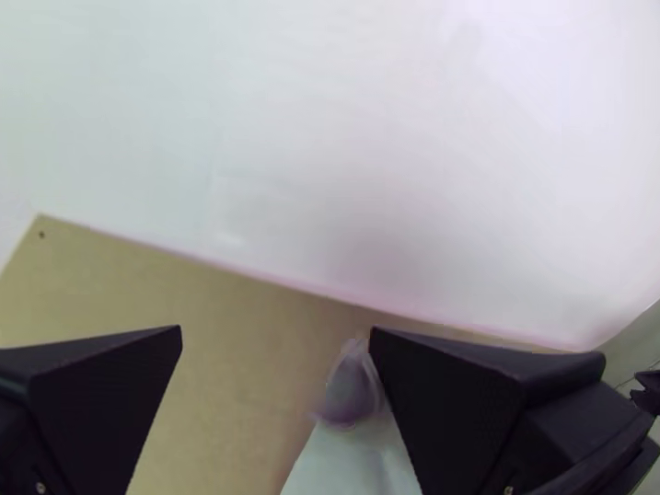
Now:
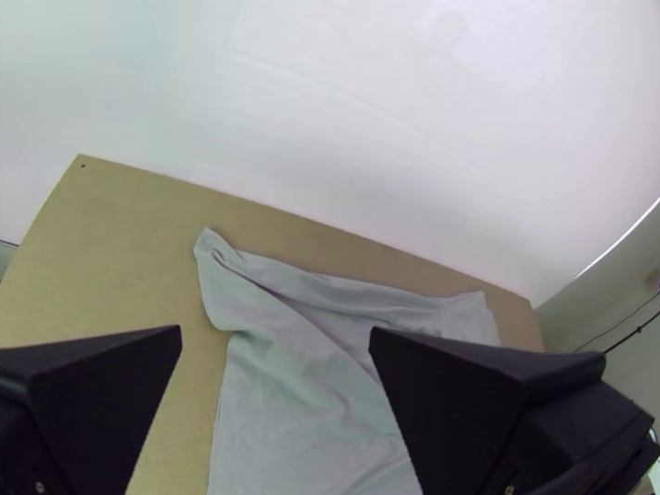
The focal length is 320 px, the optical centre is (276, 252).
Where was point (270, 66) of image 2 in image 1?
[326, 74]
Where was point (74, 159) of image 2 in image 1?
[33, 221]
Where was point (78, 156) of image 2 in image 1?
[38, 218]
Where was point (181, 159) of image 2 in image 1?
[180, 226]
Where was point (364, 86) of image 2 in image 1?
[480, 118]
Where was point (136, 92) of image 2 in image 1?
[97, 124]
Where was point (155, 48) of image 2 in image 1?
[116, 47]
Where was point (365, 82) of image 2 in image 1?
[484, 112]
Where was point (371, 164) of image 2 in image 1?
[467, 234]
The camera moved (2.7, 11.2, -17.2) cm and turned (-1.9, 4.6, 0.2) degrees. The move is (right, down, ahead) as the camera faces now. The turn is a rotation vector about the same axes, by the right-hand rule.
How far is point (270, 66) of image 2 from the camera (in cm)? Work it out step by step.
In image 1: (326, 74)
Lens distortion: too large to triangulate
Depth by eye ≈ 36.3 cm
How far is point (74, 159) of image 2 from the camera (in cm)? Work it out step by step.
In image 1: (33, 221)
Lens distortion: too large to triangulate
Depth by eye ≈ 44.2 cm
